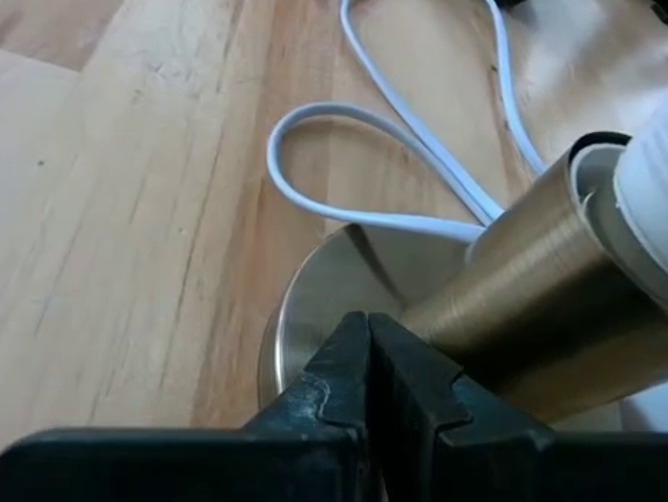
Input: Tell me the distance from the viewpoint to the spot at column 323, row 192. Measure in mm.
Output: 165mm.
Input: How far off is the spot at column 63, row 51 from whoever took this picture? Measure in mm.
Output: 159mm.
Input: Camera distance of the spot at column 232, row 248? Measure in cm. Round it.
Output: 14cm.
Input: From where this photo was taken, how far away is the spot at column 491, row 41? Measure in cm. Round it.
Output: 28cm.
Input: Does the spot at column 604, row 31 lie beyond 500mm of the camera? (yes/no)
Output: No.
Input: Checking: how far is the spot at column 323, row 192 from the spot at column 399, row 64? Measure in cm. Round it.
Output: 10cm.
